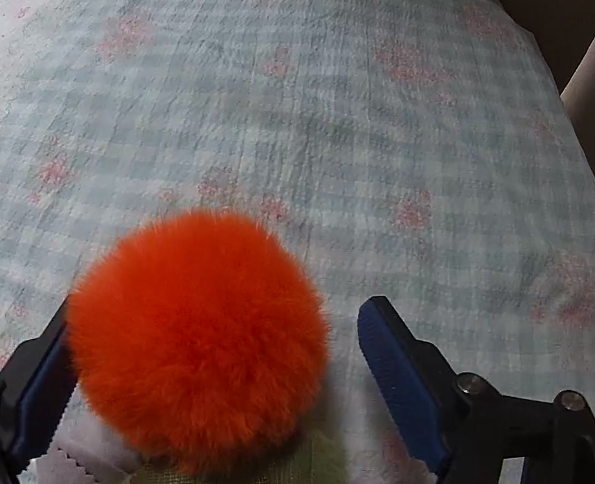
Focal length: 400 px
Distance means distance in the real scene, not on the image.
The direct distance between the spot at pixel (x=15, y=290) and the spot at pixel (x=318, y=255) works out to 12.8 centimeters.
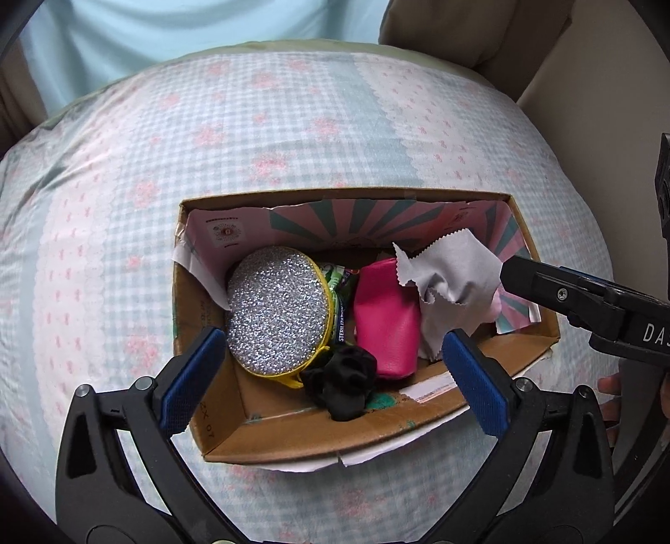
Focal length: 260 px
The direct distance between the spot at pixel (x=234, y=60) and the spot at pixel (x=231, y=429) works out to 58.9 centimeters.
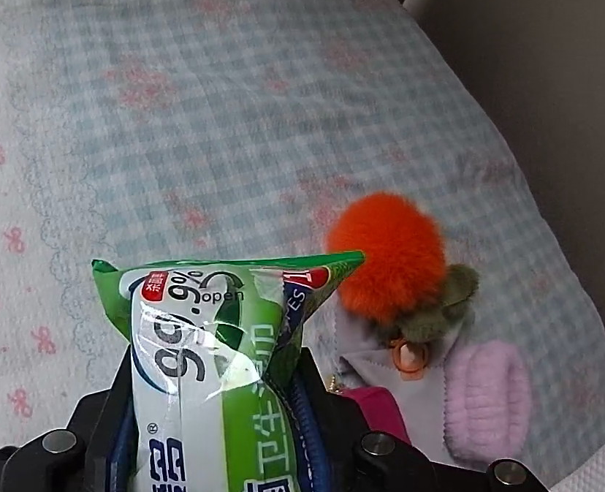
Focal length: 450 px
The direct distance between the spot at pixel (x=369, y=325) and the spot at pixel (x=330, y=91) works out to 18.2 centimeters.
